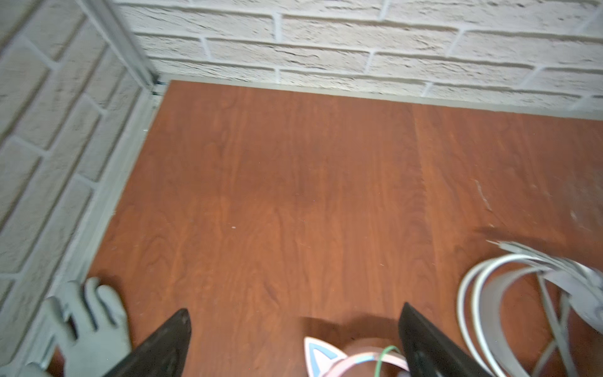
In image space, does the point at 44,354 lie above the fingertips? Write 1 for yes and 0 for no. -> 0
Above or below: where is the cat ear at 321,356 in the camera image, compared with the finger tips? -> below
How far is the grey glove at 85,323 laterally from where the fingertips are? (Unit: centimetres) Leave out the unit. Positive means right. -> -27.1
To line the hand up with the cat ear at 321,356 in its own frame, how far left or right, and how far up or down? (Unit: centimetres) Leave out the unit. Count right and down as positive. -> +3.2, +18.6
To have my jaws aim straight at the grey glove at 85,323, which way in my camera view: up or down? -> down
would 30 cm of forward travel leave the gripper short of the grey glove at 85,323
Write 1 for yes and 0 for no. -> 0
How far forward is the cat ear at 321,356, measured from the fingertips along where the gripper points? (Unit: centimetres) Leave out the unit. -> 8.4
